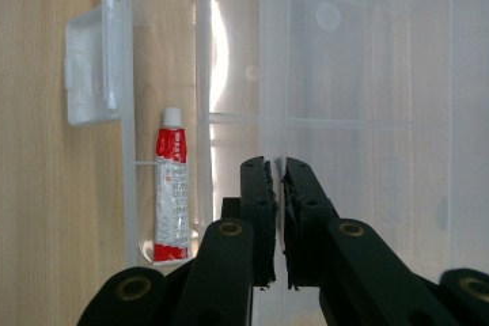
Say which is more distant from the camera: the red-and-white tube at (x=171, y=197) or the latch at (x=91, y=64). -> the red-and-white tube
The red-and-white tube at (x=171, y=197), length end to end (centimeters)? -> about 12.3 cm
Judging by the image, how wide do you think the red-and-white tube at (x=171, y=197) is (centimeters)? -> about 2.5 cm
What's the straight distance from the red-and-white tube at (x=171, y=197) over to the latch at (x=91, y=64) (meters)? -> about 0.108 m
